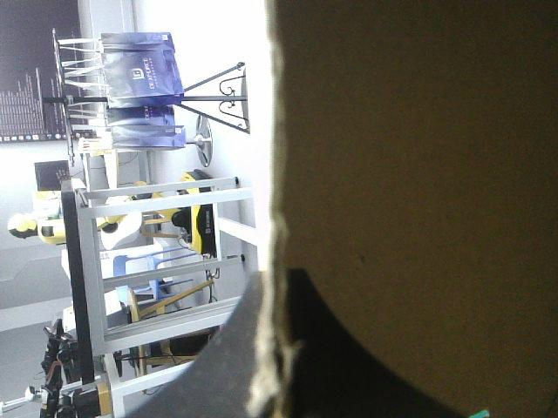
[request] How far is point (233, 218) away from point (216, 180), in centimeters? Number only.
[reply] 34.0
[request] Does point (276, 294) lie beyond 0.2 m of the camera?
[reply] No
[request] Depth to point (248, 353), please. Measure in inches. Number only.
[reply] 3.0
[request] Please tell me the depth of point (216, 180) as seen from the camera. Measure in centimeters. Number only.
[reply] 355.7
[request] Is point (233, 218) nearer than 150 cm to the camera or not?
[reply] No
